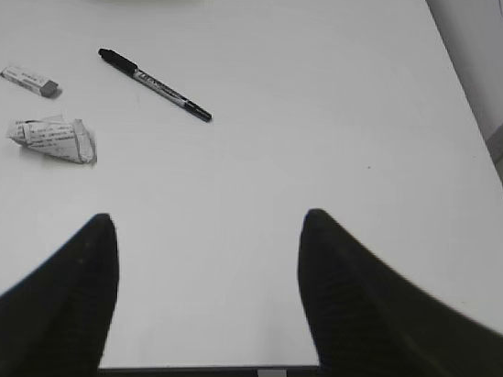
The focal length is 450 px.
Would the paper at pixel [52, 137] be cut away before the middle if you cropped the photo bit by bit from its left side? yes
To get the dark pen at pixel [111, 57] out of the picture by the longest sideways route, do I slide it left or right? right
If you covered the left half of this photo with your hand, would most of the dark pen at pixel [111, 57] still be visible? no
